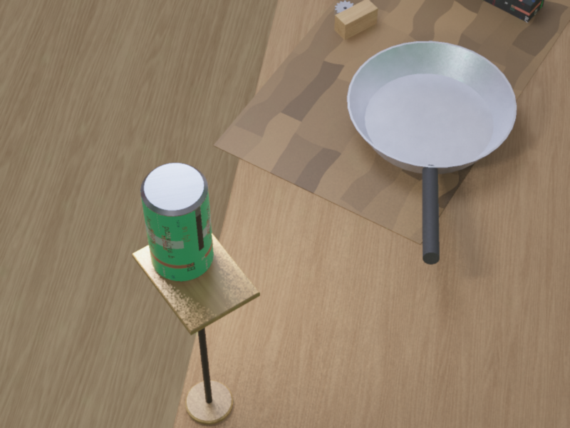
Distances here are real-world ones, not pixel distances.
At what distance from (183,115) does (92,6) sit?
46.0 cm

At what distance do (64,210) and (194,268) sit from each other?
64.38 inches

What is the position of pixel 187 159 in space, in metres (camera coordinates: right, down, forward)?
(-0.233, -0.130, 2.938)

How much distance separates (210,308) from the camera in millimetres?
1265

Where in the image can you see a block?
(355,19)

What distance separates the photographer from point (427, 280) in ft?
5.348

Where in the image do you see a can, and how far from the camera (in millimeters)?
[177,221], 1196 millimeters

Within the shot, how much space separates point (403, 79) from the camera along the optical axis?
183.7cm

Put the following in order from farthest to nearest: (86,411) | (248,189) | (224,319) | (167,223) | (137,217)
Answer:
(137,217), (86,411), (248,189), (224,319), (167,223)

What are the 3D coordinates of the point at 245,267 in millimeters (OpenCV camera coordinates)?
(-53, 72, 1643)

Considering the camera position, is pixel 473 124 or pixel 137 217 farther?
pixel 137 217

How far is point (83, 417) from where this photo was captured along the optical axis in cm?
253.1

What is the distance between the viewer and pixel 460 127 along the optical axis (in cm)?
178.1

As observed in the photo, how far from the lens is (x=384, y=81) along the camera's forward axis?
1.829m

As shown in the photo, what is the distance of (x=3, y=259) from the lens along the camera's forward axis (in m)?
2.767

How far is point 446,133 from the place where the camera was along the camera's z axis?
1.774 m

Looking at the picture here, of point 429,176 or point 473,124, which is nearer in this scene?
point 429,176

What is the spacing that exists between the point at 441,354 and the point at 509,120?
0.377m

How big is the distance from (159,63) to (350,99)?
1440 mm
